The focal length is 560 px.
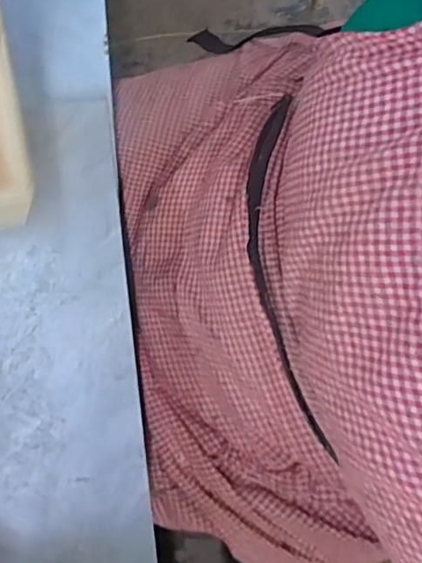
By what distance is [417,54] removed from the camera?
0.715 feet

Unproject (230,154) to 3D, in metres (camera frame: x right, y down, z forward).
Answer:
(0.013, -0.091, 0.390)

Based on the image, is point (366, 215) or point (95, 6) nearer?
point (366, 215)

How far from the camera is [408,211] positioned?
0.23 metres

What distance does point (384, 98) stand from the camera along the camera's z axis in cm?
22.9

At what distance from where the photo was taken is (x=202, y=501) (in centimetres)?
44.1

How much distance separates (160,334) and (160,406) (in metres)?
0.05

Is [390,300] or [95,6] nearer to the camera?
[390,300]

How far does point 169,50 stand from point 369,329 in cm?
91.4

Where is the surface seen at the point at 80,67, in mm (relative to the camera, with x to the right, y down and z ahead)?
(-90, -150, 362)

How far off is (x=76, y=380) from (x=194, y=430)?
101 millimetres

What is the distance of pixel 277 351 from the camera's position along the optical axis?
37.2 centimetres

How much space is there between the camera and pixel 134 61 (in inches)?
41.06

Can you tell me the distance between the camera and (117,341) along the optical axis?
370mm

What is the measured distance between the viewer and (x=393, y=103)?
22.6 cm

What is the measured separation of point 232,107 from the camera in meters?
0.40

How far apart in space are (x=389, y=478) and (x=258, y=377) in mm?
127

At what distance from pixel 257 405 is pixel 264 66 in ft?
0.81

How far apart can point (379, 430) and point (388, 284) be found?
0.192 ft

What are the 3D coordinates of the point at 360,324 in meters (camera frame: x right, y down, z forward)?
(0.057, 0.013, 0.252)
